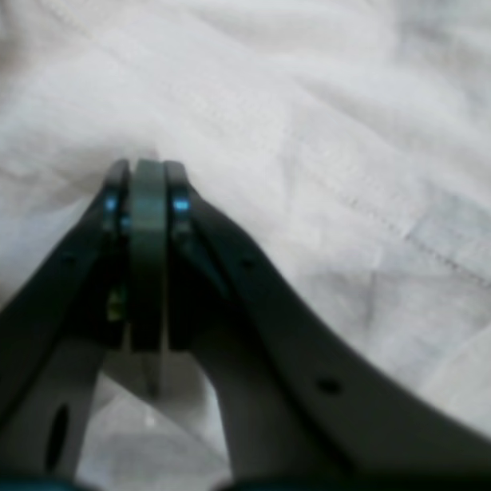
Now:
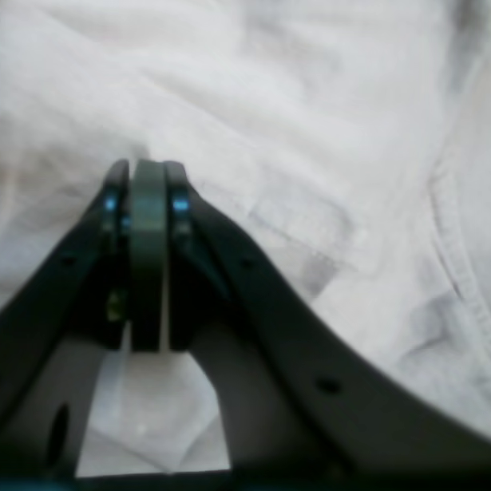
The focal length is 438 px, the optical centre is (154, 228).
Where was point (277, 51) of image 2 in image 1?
[439, 61]
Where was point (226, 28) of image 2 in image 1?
[385, 34]
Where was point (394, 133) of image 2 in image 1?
out of view
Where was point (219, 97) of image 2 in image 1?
[373, 109]
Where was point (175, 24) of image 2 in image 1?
[331, 29]
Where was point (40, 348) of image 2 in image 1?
on the gripper
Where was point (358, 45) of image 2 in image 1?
out of view
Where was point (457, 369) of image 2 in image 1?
out of view
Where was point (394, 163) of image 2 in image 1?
out of view
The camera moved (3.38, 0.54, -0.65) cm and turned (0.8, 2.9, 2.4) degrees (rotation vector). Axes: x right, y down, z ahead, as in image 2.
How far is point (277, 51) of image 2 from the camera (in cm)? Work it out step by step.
Match in image 1: (439, 61)
Lens distortion: small
Corrected for the turn = (439, 61) rotated by (-0.8, -2.9, -2.4) degrees = (400, 62)
Disparity in x = 400 - 277 = 123 px
Pixels from centre = 400 - 154 = 246 px
Depth = (focal length · move right - pixels from centre · move ahead) / disparity = (438 · 3.38 - 246 · (-0.65)) / 123 = (1480.44 - (-159.9)) / 123 = 1640.34 / 123 = 13.3 cm
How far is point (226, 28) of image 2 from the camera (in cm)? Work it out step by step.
Match in image 1: (385, 34)
Lens distortion: small
Corrected for the turn = (385, 34) rotated by (-0.8, -2.9, -2.4) degrees = (348, 37)
Disparity in x = 348 - 226 = 122 px
Pixels from centre = 348 - 154 = 194 px
Depth = (focal length · move right - pixels from centre · move ahead) / disparity = (438 · 3.38 - 194 · (-0.65)) / 122 = (1480.44 - (-126.1)) / 122 = 1606.54 / 122 = 13.2 cm
